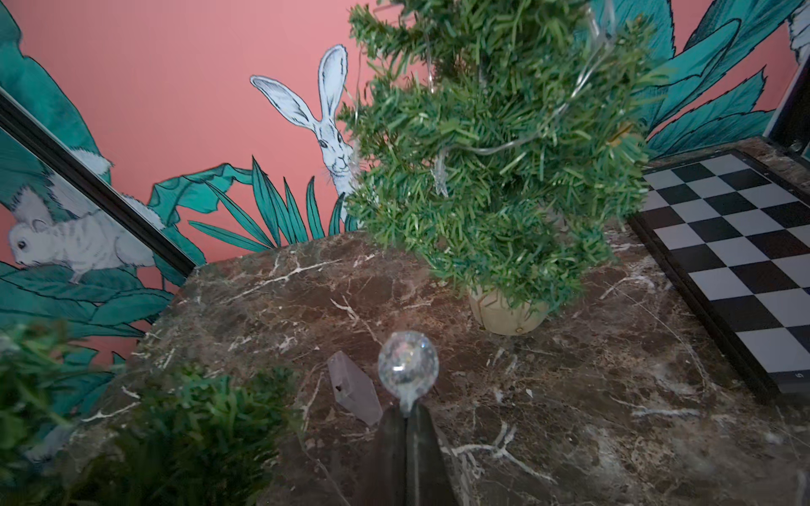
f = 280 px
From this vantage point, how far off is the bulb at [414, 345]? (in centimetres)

8.8 centimetres

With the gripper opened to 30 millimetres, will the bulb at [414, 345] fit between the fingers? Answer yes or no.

yes

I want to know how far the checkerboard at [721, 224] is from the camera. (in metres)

0.307 metres

